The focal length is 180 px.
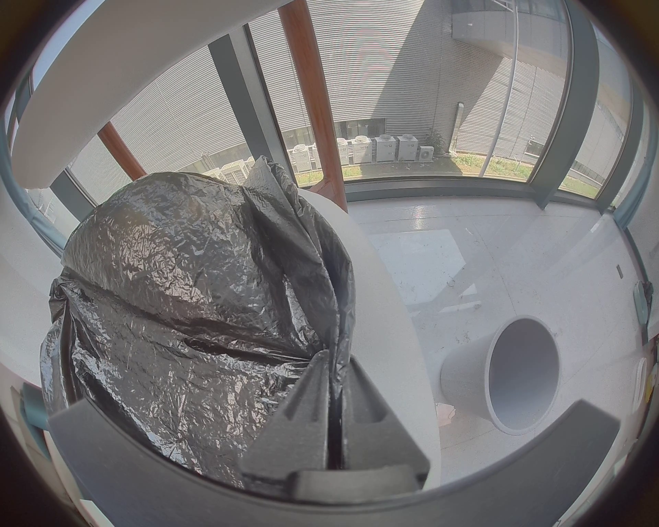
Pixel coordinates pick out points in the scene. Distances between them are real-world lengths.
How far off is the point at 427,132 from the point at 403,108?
14.2 centimetres

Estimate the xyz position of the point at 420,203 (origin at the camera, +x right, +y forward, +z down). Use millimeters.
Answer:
(397, 704, -267)

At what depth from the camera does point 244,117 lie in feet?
1.227

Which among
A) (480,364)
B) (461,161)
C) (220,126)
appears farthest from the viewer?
(461,161)

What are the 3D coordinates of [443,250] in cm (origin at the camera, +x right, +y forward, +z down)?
(41.3, 57.9, -5.2)

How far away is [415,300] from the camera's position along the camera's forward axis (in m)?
0.509

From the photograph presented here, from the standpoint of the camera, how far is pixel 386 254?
0.602 metres

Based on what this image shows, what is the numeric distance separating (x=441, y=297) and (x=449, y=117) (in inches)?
26.61

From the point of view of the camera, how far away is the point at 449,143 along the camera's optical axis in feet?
1.883

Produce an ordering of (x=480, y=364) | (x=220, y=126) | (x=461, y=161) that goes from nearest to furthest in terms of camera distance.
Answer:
(x=480, y=364) → (x=220, y=126) → (x=461, y=161)

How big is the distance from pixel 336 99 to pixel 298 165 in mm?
300

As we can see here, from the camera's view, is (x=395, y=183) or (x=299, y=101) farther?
(x=395, y=183)

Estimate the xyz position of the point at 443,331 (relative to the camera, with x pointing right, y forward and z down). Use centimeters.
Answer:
(33.2, 44.9, 19.4)

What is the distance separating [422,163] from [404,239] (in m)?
0.377

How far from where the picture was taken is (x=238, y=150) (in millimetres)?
588

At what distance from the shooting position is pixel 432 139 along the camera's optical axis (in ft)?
1.873

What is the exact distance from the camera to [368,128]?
0.554 meters

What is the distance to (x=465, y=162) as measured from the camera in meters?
0.630

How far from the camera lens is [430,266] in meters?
0.556

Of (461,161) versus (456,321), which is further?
(461,161)

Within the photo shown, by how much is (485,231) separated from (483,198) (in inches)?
9.34

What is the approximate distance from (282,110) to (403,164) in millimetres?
525
